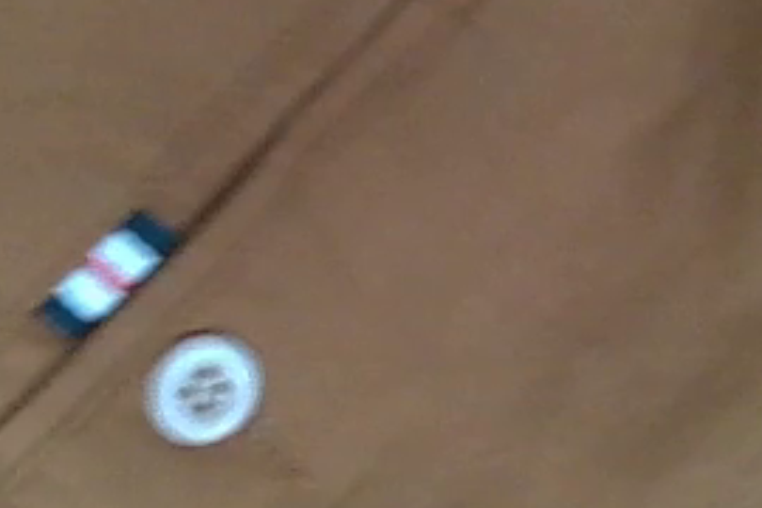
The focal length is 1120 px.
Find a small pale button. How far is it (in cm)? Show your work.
Pixel: (204, 388)
Opposite edges: (160, 434), (246, 348)
Apparent size = √((246 − 160)² + (434 − 348)²) = 122 px
Physical size ≈ 1.6 cm
Depth = focal length × physical size / apparent size = 1120 × 1.6 / 122 = 14.7 cm
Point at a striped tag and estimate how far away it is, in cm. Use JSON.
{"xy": [105, 272], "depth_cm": 14.5}
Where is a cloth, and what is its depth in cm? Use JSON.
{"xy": [684, 170], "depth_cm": 17.5}
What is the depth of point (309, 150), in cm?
15.7
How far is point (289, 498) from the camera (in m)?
0.153
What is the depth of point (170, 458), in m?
0.148
